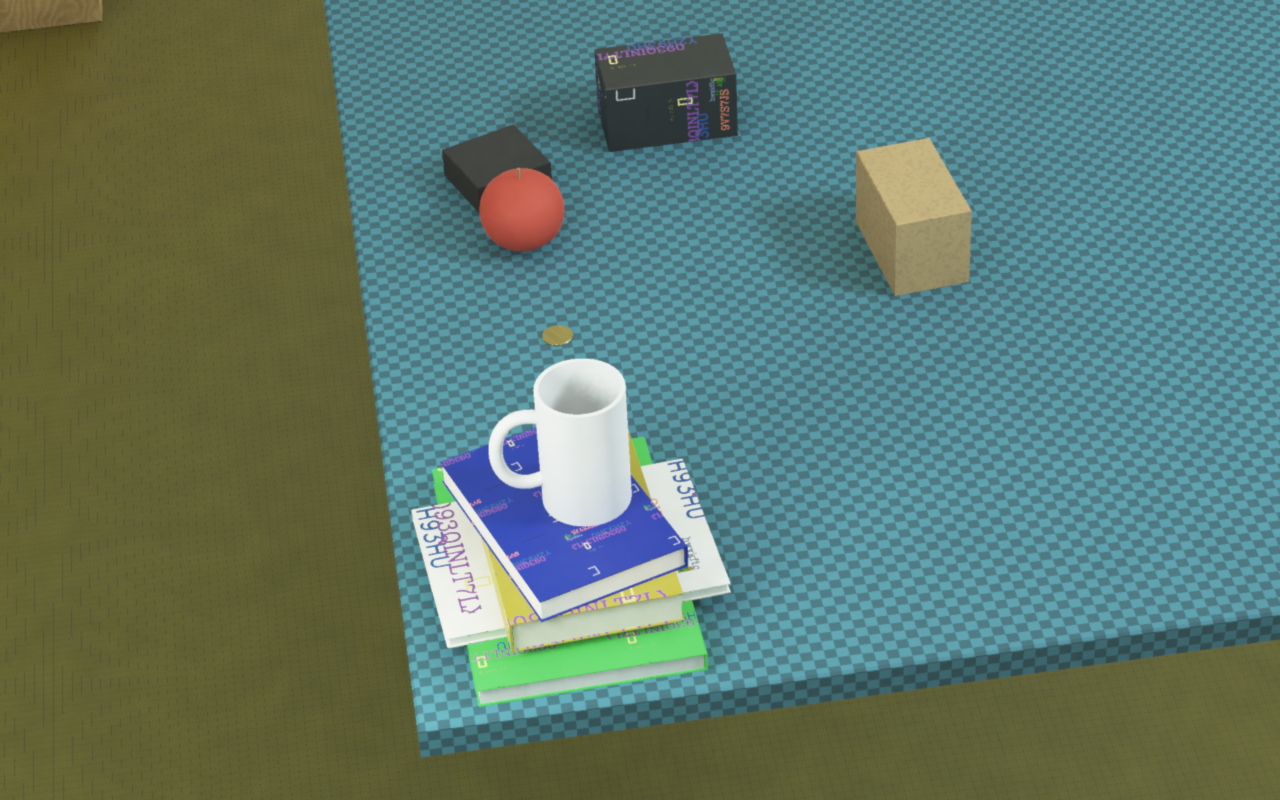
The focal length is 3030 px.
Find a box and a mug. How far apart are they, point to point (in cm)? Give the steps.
Box: at (913, 216), depth ≈ 248.6 cm
Mug: at (575, 442), depth ≈ 216.4 cm
Difference in the image plane ≈ 32.5 cm
Depth difference = 248.6 − 216.4 = 32.2 cm
Distance = √(difference in the image plane² + depth difference²) = √(32.5² + 32.2²) = 45.8 cm
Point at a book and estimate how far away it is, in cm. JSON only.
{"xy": [555, 547], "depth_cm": 220.0}
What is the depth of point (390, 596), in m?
3.50
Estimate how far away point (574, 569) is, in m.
2.18
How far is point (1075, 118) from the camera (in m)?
2.71
